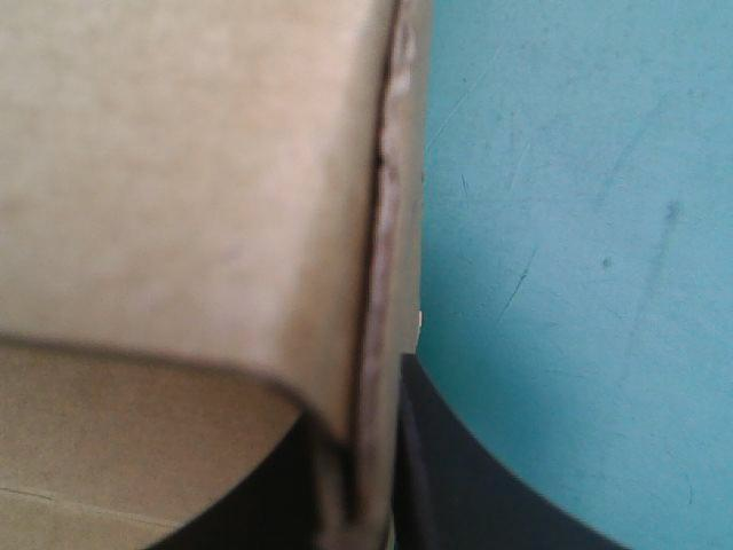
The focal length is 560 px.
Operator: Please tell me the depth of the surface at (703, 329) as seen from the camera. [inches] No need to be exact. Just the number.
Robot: 10
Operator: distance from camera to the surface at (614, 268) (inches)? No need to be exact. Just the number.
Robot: 10
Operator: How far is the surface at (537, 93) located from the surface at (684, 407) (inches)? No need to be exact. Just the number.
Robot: 6
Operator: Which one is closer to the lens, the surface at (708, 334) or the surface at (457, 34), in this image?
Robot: surface at (708, 334)
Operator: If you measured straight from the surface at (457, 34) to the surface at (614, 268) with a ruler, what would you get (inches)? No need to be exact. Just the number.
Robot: 6
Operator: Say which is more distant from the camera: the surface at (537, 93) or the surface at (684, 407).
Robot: surface at (537, 93)
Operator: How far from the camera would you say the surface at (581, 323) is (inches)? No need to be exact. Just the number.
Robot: 10
